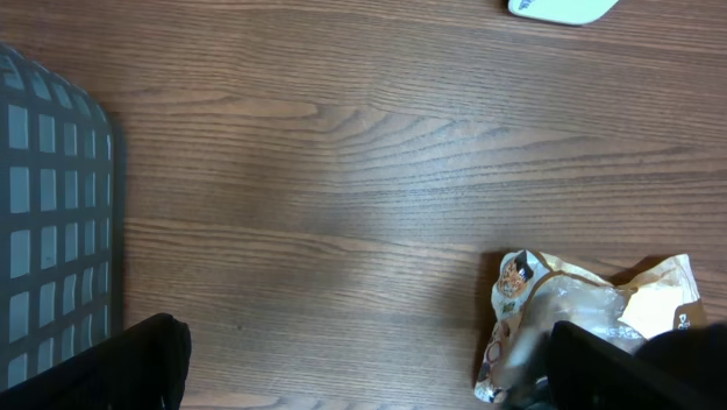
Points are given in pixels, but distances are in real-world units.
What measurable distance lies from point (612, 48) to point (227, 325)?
463 mm

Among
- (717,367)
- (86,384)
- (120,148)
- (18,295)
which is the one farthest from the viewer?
(120,148)

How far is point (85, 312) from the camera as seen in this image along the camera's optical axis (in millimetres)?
278

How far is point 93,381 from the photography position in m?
0.067

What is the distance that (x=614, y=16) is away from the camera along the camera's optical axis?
1.204 feet

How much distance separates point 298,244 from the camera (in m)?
0.361

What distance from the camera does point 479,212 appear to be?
0.368m

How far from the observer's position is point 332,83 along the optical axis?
35.7cm

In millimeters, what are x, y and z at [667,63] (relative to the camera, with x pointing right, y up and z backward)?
(303, 141, -371)

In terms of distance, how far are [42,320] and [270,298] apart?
172mm

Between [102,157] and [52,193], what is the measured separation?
0.069 metres

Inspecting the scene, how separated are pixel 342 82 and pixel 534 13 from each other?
19.0 centimetres

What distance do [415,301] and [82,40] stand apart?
397 mm

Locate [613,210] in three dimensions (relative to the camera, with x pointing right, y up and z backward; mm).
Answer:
(250, -5, -374)

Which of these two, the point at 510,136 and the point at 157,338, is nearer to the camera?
the point at 157,338

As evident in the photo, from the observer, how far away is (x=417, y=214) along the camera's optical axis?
36.5 centimetres

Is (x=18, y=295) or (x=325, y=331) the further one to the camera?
(x=325, y=331)

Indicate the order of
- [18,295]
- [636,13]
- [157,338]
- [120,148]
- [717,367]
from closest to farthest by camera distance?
[157,338], [717,367], [18,295], [120,148], [636,13]

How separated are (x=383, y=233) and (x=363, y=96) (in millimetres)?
132

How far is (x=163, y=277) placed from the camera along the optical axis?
0.356 metres

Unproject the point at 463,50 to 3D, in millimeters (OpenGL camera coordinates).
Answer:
(96, 148, -361)

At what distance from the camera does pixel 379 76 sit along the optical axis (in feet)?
1.177

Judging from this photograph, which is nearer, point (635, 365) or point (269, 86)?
point (635, 365)
